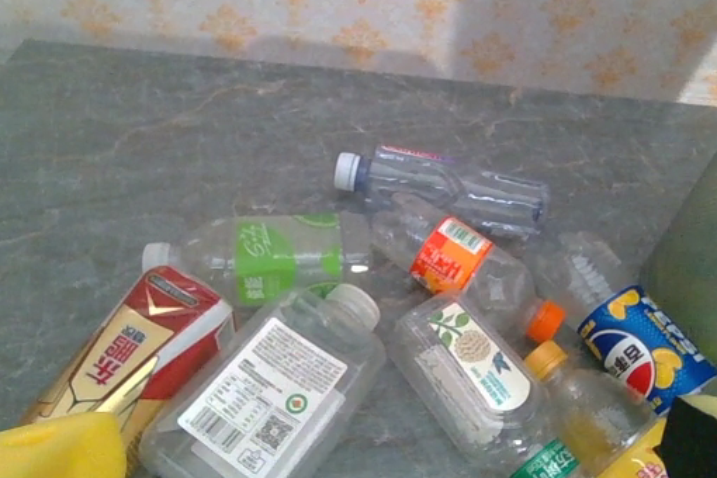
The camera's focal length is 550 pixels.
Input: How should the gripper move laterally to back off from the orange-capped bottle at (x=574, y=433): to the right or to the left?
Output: Left.
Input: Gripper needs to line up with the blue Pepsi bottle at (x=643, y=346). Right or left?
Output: Right.
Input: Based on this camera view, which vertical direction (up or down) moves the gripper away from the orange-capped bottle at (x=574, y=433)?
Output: Up.
